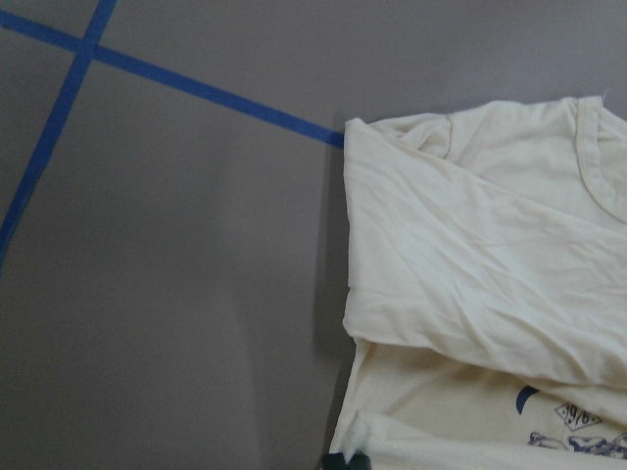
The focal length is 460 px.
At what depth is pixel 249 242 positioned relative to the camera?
0.288 m

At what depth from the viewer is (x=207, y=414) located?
268 mm

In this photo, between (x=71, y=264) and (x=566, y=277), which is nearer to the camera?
(x=71, y=264)

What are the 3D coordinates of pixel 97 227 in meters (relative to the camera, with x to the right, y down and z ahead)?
(-0.129, -0.006, 0.271)

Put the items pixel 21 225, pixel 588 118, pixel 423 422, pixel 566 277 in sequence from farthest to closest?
pixel 588 118, pixel 566 277, pixel 423 422, pixel 21 225

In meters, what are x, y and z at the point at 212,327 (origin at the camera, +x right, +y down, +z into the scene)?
(-0.062, 0.054, 0.276)

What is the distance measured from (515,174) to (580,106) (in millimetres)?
87

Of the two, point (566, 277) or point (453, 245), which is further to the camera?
point (566, 277)

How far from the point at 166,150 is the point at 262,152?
0.060 m

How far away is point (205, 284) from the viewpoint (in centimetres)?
27.9

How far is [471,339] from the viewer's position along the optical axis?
28.5cm

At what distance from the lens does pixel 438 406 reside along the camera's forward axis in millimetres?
296

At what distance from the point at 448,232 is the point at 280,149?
12.3 centimetres

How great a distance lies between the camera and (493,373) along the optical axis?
0.307 meters

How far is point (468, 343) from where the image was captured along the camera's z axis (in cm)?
28.5

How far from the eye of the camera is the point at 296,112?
307 mm

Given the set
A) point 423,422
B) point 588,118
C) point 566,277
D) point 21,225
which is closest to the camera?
point 21,225

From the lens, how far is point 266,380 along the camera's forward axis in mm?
278

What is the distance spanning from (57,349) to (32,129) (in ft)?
0.428

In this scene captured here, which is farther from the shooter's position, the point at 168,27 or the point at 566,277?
the point at 566,277

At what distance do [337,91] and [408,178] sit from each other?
0.262ft

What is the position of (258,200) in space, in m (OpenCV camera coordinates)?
(-0.036, -0.024, 0.293)

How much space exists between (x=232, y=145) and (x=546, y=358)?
0.250 metres
